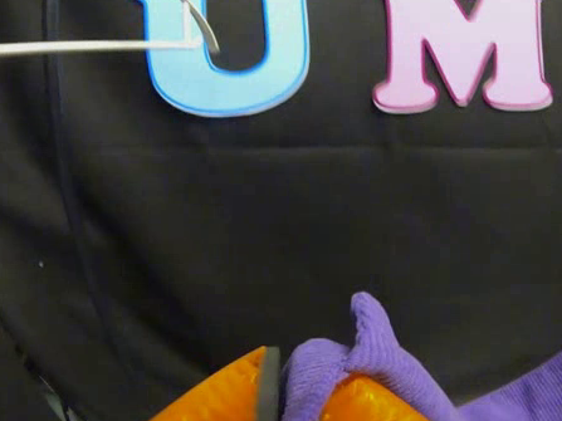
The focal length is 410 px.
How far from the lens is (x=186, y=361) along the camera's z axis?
0.887m

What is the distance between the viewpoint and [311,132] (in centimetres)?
65.2

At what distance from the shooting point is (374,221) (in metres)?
0.706

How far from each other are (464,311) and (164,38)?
0.837 meters

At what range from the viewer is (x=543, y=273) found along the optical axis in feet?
2.345

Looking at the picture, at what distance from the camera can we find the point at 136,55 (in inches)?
24.41

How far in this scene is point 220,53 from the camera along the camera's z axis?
61.9cm

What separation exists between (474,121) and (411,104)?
0.120m

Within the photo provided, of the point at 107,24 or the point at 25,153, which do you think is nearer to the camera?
the point at 107,24

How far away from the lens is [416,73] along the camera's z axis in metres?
0.598

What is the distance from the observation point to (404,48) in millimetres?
584

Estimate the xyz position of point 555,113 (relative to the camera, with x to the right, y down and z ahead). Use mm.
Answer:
(505, -184, 592)

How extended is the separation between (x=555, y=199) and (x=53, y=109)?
33.13 inches

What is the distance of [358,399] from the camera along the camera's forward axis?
3.72 inches

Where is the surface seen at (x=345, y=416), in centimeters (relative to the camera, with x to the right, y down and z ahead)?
(1.5, 5.8, 8.5)

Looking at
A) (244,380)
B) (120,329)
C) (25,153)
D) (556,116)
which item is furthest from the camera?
(120,329)

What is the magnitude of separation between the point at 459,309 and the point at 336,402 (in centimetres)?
78.2

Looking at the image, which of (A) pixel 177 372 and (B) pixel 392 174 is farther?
(A) pixel 177 372

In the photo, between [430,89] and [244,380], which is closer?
[244,380]

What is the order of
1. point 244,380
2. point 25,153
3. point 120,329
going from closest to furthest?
point 244,380
point 25,153
point 120,329

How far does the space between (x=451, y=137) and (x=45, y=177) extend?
0.790 m

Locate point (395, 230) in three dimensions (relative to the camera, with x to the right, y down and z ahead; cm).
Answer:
(20.7, 4.5, 71.0)

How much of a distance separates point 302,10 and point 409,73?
213 mm
